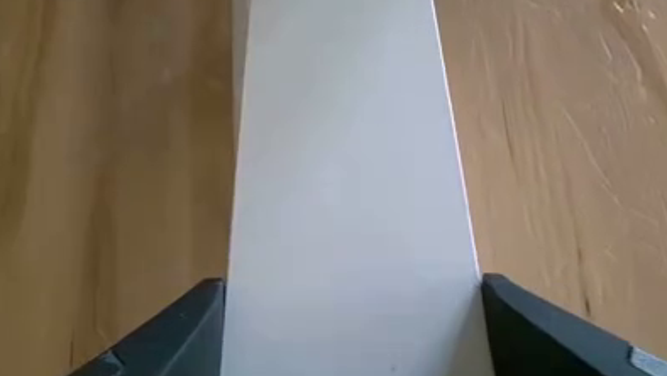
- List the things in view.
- White box-like object, two dark gripper fingers, wood-grain surface
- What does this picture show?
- It shows a smooth white object between two dark gripper fingers, with a wood-grain surface behind it.
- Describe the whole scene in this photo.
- A plain white, box-like object with a smooth, flat face fills the middle of the view, over a brown wood-grain surface. Two dark gripper fingers reach in from the lower left and lower right, one on each side of it. Light shines off the wood at the upper right.
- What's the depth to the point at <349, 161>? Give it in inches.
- 4.6 inches
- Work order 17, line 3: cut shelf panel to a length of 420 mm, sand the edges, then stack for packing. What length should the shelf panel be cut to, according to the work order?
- The shelf panel should be cut to 420 mm.
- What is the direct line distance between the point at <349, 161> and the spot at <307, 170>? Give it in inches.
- 0.4 inches
